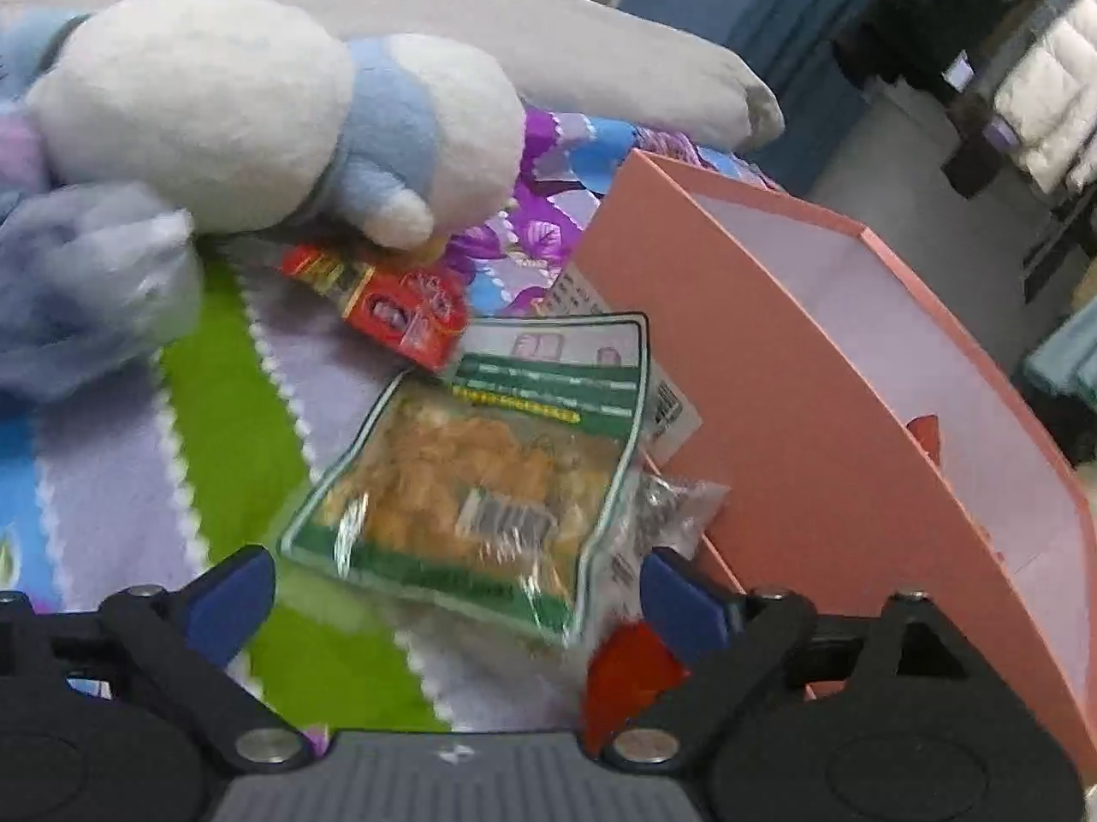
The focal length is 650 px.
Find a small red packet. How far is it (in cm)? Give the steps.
Pixel: (392, 301)
Edges: (300, 246), (463, 333)
Apparent size = √((463 − 300)² + (333 − 246)²) = 185 px
Real size ≈ 7.8 cm
Depth = focal length × real size ÷ apparent size = 650 × 7.8 ÷ 185 = 27.4 cm
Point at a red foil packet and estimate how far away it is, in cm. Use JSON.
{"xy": [623, 677], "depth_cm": 16.0}
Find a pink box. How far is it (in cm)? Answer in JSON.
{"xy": [845, 416], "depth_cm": 18.4}
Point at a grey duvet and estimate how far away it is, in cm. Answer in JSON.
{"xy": [546, 49], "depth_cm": 54.9}
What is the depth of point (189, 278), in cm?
18.0
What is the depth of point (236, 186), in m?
0.218
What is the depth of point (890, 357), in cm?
43.7
